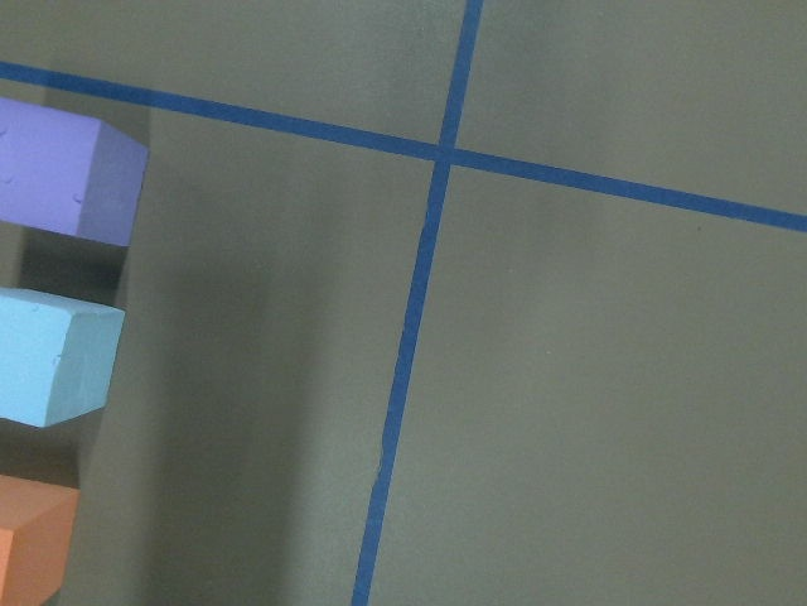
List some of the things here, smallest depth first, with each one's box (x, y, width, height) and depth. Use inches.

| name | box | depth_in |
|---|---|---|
| light blue block | [0, 288, 125, 139] | 11.3 |
| purple block | [0, 98, 148, 148] | 11.3 |
| orange block | [0, 475, 79, 131] | 12.1 |

